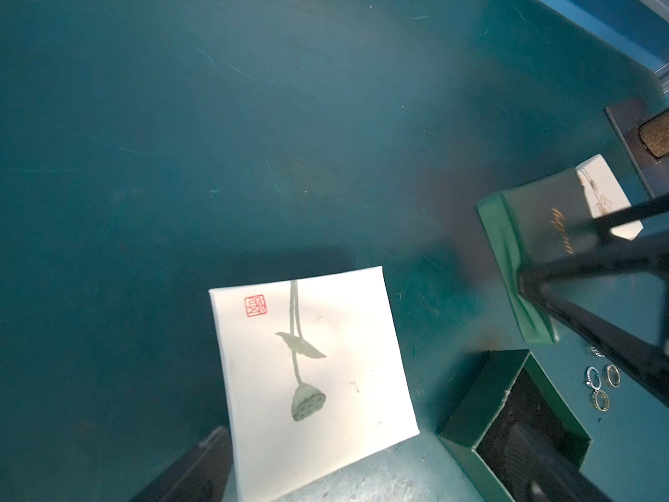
The gripper's remaining advance to be level with the dark green box @ <481, 406> is 2.4 inches.
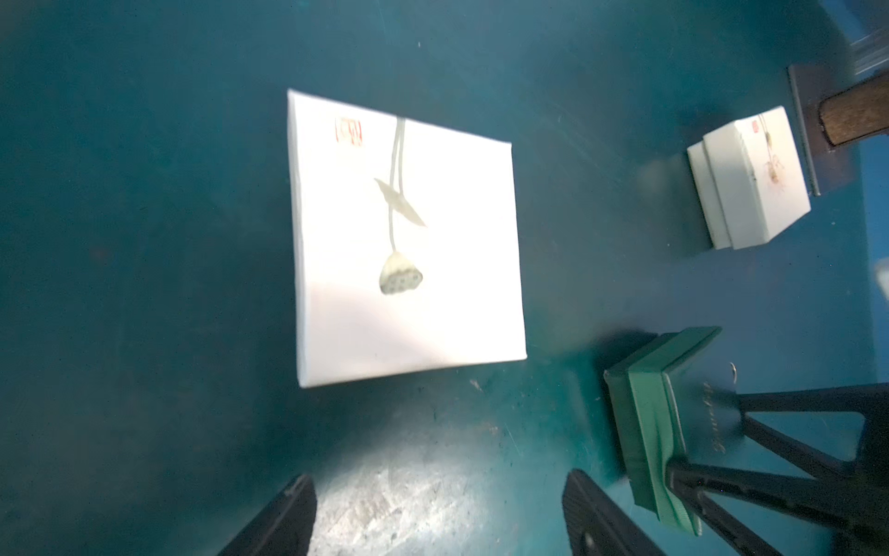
The gripper's remaining advance to be level with the white box @ <409, 284> is 1.5 inches.
